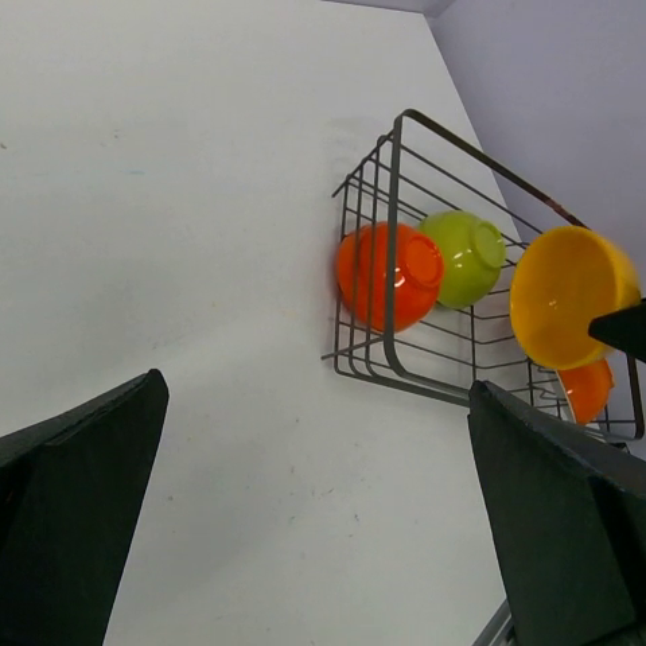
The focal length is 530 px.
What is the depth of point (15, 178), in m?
0.36
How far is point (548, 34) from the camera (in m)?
0.69
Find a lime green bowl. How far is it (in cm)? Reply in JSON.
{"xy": [469, 241], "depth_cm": 53.8}
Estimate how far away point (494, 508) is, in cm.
12.4
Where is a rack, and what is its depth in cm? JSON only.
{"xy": [444, 362], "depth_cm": 58.2}
